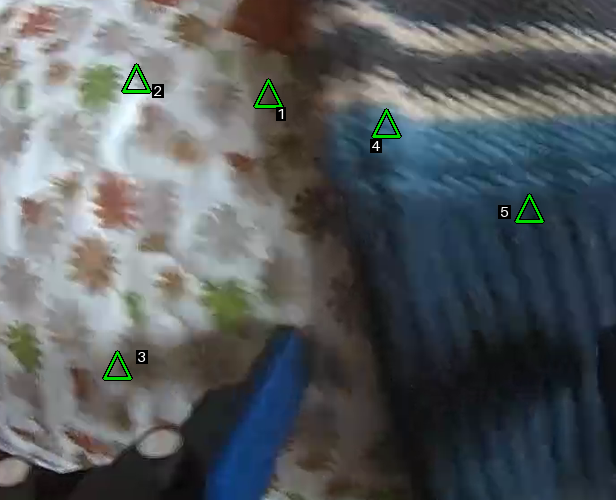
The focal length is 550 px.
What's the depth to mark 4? Its depth is about 11.8 cm.
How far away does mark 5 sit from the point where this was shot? The camera is 12.3 cm from mark 5.
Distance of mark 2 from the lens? Mark 2 sits about 13.8 cm away.
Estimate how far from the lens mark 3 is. Somewhere near 13.0 cm.
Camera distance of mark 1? The camera is 13.9 cm from mark 1.
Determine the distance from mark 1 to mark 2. Approximately 3.7 cm.
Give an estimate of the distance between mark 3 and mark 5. The distance is about 10.8 cm.
